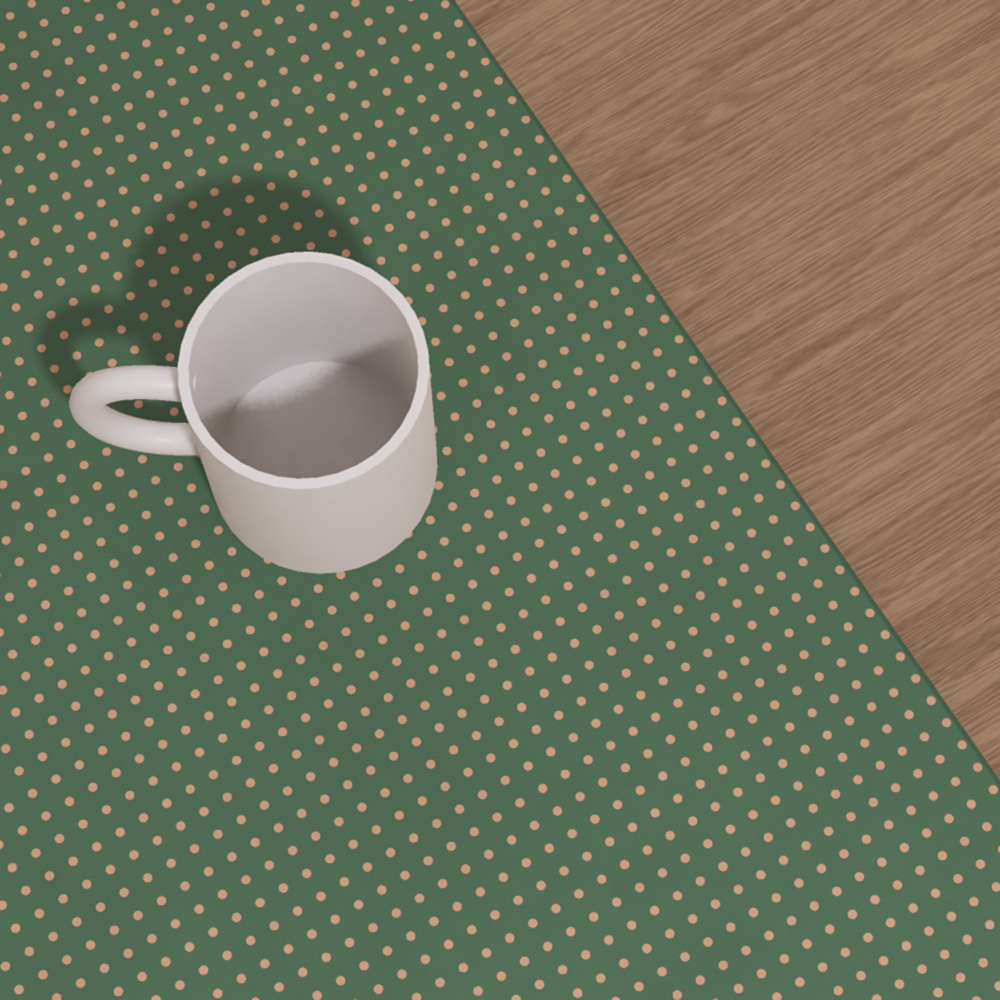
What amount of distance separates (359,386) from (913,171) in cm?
94.0

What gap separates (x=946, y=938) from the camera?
85.9 centimetres

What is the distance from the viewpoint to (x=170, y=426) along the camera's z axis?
88.0 centimetres

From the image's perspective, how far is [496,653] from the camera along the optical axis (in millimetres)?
885

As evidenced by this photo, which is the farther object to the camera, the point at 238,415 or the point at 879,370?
the point at 879,370

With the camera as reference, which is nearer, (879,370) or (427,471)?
(427,471)

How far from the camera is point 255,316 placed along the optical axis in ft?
2.81

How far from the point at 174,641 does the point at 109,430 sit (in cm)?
7.0

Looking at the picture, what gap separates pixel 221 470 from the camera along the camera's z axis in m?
0.82

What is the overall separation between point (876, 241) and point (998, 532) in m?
0.20

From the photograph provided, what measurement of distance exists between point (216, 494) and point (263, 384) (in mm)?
52

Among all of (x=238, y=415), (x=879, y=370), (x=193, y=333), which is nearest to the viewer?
(x=193, y=333)

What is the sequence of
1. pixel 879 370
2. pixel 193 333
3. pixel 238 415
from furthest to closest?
pixel 879 370 > pixel 238 415 > pixel 193 333

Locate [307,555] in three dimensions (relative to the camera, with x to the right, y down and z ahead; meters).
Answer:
(-0.059, 0.017, 0.874)

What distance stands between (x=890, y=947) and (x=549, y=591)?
0.492 feet

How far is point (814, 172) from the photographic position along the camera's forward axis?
1.78 metres

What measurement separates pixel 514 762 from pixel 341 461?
0.359ft

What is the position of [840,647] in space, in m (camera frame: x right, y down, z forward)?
(0.105, 0.045, 0.885)

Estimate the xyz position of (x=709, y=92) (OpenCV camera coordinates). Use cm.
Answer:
(13.1, -25.5, 179.7)

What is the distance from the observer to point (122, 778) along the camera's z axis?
2.869 feet

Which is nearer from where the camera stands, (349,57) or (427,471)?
(427,471)

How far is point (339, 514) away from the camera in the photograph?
32.91 inches

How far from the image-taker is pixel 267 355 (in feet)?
2.92
